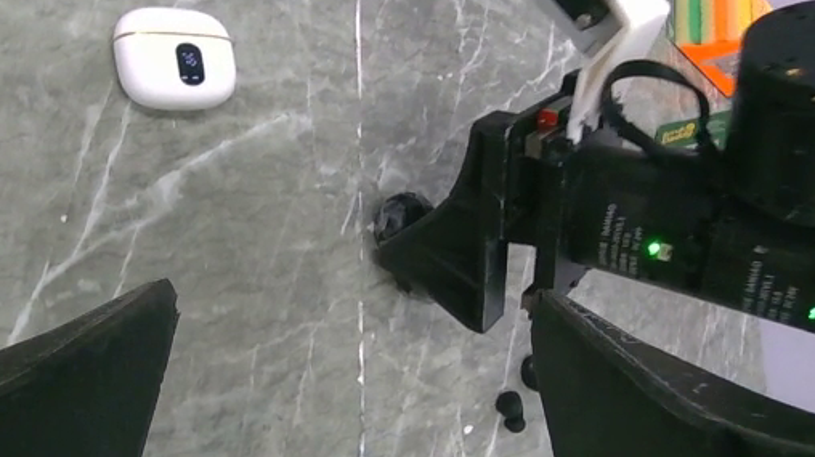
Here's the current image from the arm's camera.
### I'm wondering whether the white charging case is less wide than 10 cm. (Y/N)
Y

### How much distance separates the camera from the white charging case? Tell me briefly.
Estimated at 27.1 cm.

